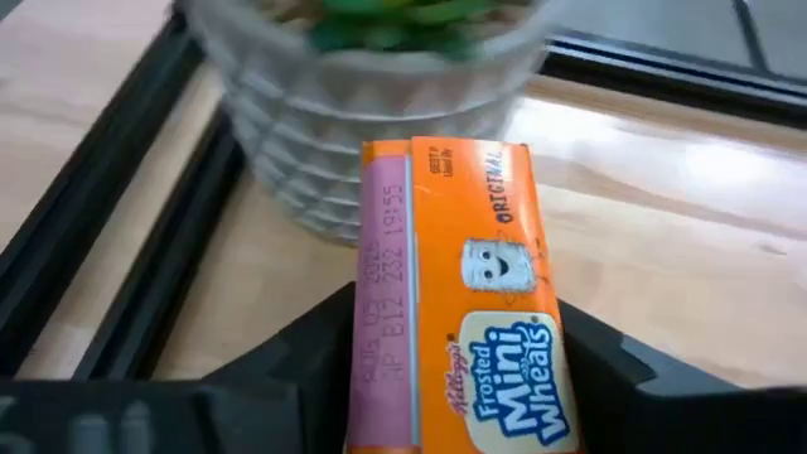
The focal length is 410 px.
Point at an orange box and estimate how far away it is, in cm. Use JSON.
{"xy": [460, 385], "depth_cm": 6.8}
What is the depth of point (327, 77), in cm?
11.1
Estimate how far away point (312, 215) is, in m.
0.189
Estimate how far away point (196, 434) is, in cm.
3.6
